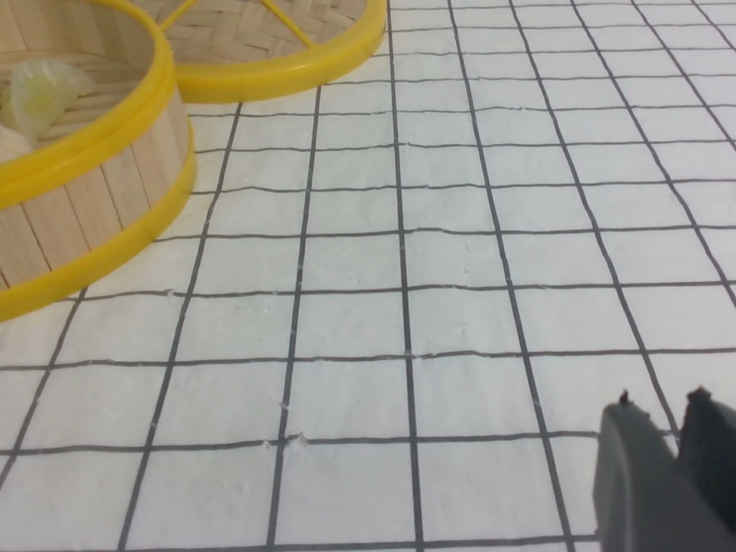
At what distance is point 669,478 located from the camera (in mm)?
87

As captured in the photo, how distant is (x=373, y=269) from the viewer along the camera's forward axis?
31.6 centimetres

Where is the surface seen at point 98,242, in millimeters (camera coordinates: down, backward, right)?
(-15, -312, -119)

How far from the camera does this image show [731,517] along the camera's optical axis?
3.50 inches

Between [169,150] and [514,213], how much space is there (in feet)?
0.56

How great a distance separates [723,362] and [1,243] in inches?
11.32

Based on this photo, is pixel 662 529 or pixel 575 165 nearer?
pixel 662 529

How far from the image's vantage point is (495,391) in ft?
0.86

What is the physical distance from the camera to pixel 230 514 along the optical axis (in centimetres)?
22.9

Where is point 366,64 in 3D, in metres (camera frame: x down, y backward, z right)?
(-0.142, -0.468, -0.001)

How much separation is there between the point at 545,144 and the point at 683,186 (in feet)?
0.25

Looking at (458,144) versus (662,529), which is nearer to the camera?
(662,529)

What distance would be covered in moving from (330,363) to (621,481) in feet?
0.64

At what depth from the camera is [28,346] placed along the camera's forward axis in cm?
29.2

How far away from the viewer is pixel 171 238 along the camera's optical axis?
340 mm

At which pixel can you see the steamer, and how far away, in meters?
[25,231], 0.286 meters

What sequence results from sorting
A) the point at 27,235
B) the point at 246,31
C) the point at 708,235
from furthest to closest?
1. the point at 246,31
2. the point at 708,235
3. the point at 27,235

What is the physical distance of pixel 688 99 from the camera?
1.370 ft
